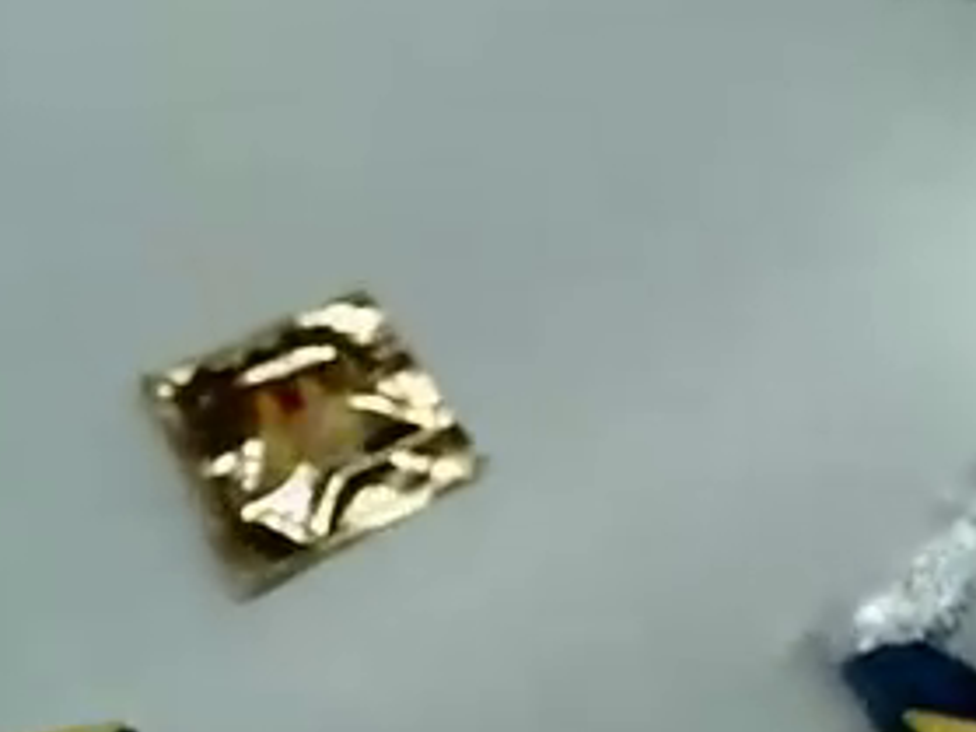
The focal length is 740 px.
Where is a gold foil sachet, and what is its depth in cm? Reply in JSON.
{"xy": [309, 436], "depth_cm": 16.5}
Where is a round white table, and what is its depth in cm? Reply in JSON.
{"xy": [456, 82], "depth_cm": 26.1}
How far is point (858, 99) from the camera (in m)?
0.32
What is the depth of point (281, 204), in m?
0.21
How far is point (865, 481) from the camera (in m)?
0.18
